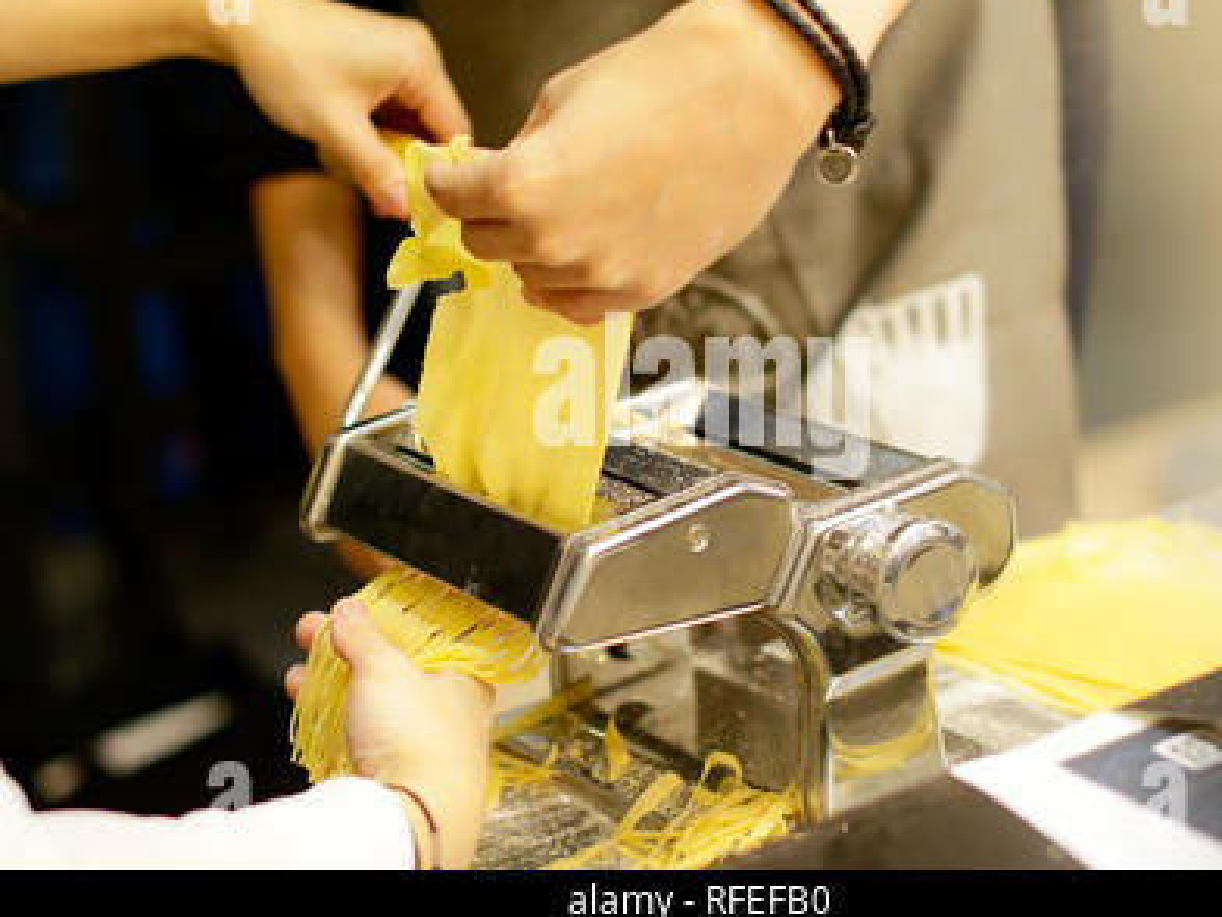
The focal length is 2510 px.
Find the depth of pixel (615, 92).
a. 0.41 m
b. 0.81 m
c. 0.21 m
b. 0.81 m

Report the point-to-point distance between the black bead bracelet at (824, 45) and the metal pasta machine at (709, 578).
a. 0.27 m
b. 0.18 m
b. 0.18 m

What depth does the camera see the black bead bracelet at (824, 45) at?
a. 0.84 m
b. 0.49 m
a. 0.84 m

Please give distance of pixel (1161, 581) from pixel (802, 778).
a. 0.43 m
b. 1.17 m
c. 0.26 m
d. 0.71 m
c. 0.26 m

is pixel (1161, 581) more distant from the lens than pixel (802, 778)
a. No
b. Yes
b. Yes

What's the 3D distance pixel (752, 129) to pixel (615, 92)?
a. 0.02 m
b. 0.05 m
b. 0.05 m

